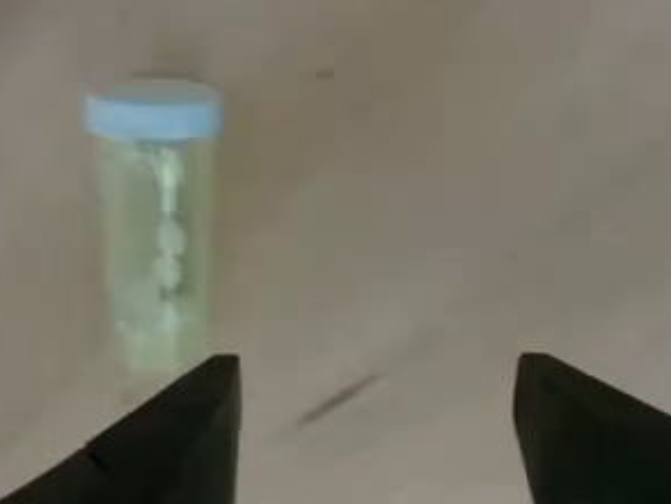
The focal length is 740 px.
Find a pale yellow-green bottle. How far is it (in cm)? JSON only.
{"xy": [152, 117], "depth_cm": 14.1}
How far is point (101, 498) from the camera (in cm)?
6.5
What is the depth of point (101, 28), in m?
0.155
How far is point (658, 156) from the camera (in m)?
0.162
